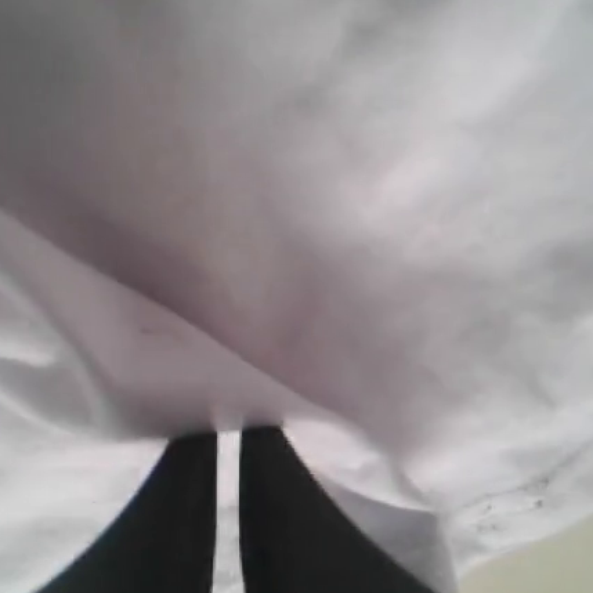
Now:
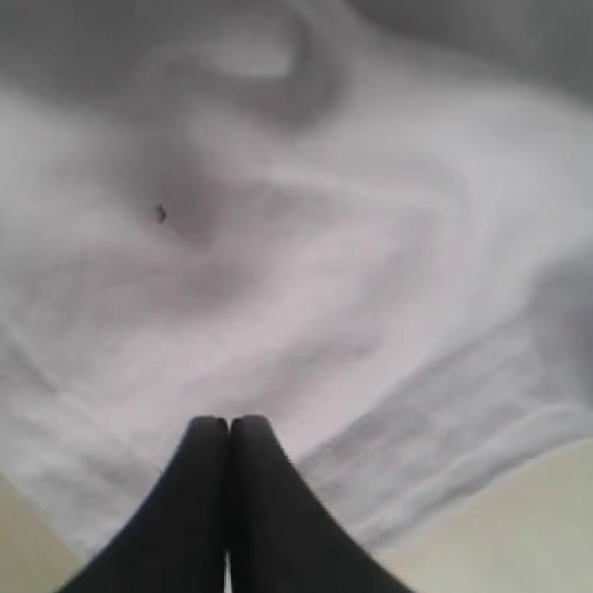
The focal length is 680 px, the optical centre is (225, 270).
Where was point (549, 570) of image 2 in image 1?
out of view
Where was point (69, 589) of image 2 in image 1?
on the gripper
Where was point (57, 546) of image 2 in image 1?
out of view
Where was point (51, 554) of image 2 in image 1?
out of view
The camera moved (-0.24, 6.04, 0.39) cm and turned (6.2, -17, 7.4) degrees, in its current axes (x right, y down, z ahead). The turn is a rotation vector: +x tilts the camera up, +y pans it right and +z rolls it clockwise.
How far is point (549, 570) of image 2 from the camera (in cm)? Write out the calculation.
Match in image 1: out of view, so can't triangulate
Estimated depth: about 18.4 cm
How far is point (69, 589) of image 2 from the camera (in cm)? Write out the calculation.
Match in image 1: it moves with the camera, so can't triangulate
Estimated depth: about 6.8 cm
